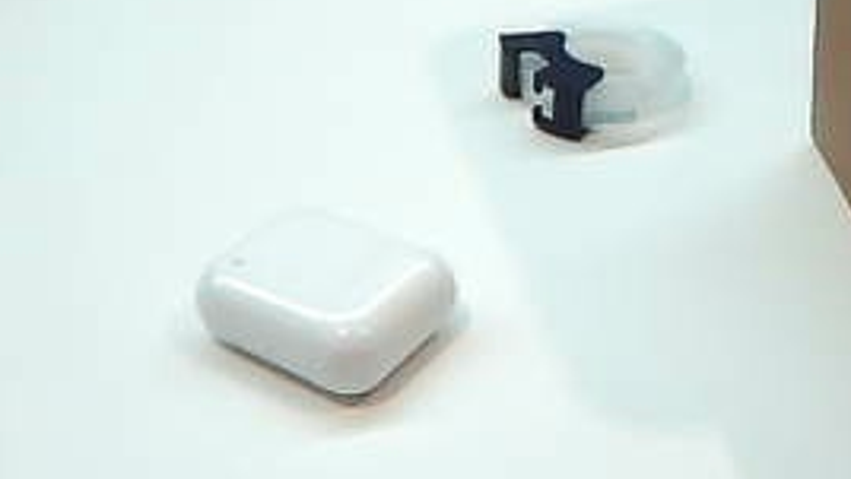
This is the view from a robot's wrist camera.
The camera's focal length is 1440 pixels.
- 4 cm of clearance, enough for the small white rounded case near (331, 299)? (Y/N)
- N.
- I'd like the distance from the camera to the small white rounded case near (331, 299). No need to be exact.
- 32 cm.
